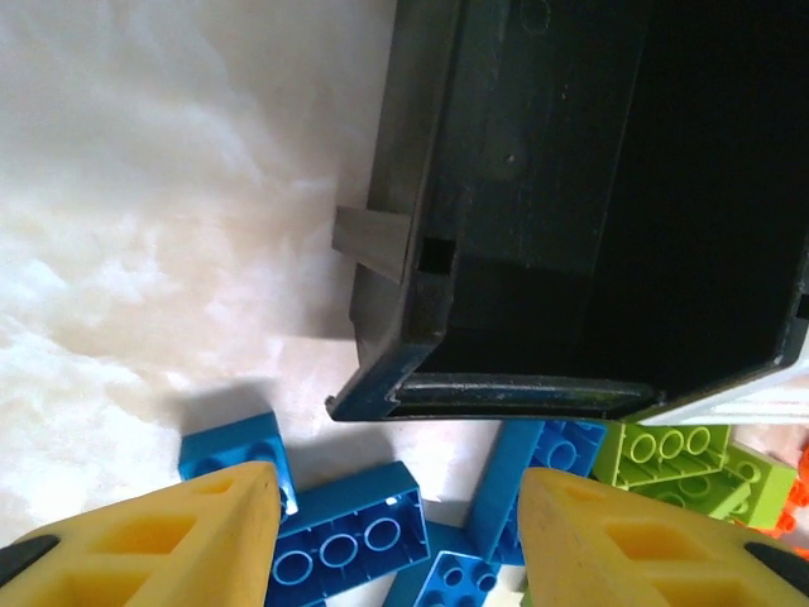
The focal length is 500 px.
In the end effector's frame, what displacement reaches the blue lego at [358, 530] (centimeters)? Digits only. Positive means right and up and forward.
-1.4, -7.2, 5.1
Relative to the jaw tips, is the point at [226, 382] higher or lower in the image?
Higher
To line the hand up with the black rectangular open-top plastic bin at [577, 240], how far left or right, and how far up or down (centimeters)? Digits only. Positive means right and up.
6.9, 1.0
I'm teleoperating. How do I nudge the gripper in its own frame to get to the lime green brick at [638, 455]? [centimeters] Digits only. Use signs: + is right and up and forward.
10.2, -7.7, 9.3
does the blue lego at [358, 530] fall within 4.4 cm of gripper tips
No
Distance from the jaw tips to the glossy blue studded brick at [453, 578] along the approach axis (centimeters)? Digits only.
5.7
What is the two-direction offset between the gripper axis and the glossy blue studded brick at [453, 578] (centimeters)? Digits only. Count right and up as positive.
2.1, -10.6
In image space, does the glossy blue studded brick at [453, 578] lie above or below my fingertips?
Below
